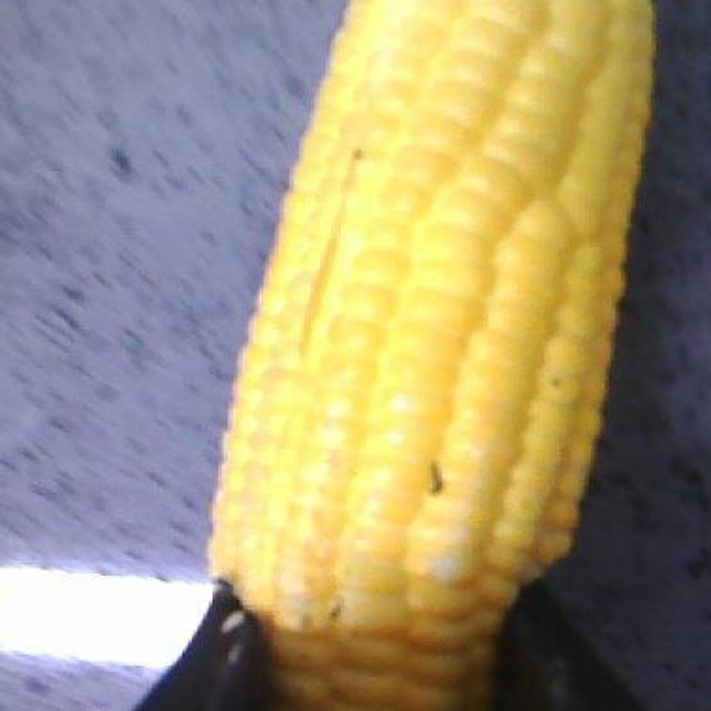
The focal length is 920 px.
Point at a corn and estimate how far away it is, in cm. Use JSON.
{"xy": [414, 420], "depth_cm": 9.4}
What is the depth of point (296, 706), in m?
0.098
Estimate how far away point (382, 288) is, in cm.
9.7
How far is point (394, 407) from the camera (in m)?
0.095
